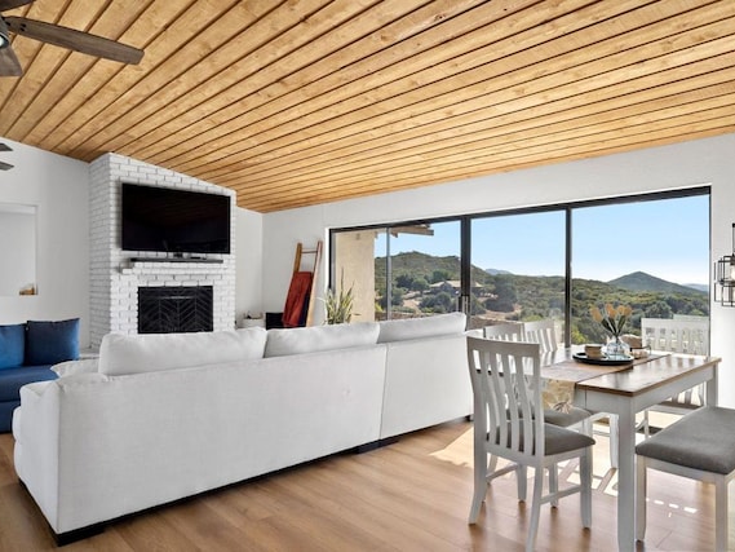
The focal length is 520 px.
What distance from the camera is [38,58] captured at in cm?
394

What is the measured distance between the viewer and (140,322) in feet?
21.4

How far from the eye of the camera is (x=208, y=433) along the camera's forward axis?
2.84m

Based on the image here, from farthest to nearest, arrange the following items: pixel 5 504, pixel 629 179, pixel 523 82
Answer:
1. pixel 629 179
2. pixel 523 82
3. pixel 5 504

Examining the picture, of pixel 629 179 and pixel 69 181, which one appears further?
pixel 69 181

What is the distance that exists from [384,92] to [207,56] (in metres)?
1.24

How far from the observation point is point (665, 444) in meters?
2.39

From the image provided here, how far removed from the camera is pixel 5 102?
502 cm

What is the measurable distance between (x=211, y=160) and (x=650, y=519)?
541cm

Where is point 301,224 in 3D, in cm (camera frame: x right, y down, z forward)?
(-100, -78, 790)

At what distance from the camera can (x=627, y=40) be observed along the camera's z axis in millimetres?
2754

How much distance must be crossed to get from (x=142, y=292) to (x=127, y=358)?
4.27 meters

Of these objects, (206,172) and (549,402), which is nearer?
(549,402)

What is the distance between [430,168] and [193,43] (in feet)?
8.89

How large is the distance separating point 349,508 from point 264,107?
3.13 metres

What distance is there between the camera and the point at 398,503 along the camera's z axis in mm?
2899

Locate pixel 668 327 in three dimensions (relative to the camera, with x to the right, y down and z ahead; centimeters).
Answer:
(215, 37, 369)

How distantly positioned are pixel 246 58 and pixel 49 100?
2450mm

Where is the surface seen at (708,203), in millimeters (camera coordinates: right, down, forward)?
(2679, -569, 4067)

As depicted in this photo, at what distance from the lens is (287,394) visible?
3149 mm

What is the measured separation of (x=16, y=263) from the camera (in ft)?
28.2

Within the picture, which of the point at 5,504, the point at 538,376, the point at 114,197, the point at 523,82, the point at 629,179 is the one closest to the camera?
the point at 538,376
